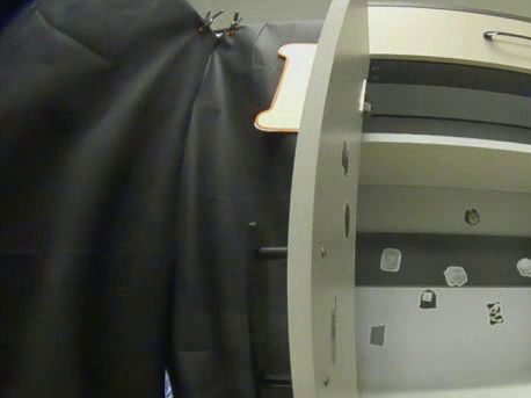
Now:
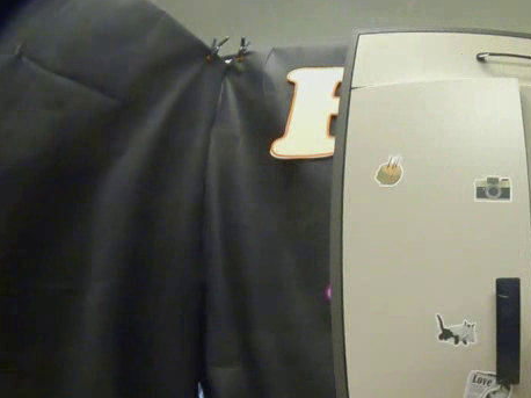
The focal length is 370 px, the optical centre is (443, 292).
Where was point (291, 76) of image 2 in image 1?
[282, 50]
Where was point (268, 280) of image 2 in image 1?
[243, 258]
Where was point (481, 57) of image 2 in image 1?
[489, 35]
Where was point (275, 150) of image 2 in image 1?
[259, 122]
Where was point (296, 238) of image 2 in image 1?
[275, 215]
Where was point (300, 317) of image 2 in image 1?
[276, 298]
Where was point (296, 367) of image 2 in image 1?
[269, 352]
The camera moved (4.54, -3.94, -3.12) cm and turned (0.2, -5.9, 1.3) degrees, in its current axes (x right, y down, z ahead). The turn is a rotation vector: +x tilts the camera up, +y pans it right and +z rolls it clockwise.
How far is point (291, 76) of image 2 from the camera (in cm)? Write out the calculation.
Same point in image 1: (282, 50)
Lens distortion: too large to triangulate
Estimated depth: about 73.7 cm
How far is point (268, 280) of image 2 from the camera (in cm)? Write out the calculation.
Same point in image 1: (243, 258)
Lens distortion: too large to triangulate
Estimated depth: about 78.7 cm
